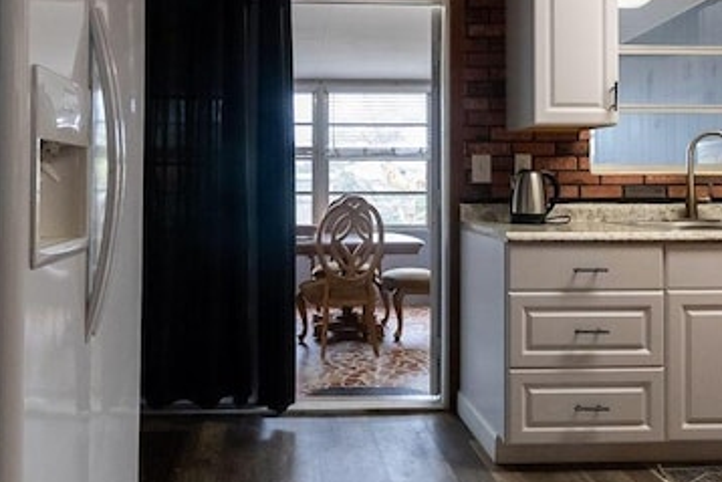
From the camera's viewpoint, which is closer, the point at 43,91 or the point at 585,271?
the point at 43,91

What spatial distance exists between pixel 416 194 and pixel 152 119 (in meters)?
4.08

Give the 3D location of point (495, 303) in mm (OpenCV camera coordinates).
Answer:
(495, 226, 2576)

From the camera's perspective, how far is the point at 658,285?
2483 mm

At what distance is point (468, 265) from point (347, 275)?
1.43 meters

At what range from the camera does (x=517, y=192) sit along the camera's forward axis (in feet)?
9.15

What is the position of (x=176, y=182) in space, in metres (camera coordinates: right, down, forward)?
(-0.80, -0.25, 2.83)

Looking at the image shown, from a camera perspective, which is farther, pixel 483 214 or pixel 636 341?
pixel 483 214

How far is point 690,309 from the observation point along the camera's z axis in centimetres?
251

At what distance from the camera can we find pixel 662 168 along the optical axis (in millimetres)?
3152

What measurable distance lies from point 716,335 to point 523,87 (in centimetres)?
117

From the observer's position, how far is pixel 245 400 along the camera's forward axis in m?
2.92

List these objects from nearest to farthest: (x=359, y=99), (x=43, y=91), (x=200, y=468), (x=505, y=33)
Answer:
(x=43, y=91) → (x=200, y=468) → (x=505, y=33) → (x=359, y=99)

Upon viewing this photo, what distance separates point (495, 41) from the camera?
300cm

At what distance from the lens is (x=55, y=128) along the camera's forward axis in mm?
978

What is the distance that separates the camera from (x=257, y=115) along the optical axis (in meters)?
2.80

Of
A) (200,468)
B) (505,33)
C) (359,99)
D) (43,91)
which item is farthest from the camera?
(359,99)

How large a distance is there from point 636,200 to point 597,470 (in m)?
1.19

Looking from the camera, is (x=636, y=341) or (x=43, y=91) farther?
(x=636, y=341)

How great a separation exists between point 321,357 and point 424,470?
1.75 m

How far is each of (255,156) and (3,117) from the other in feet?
6.45

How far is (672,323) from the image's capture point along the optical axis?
8.20 feet

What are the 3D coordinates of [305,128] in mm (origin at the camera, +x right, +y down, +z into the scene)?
(-548, -1107, 6422)
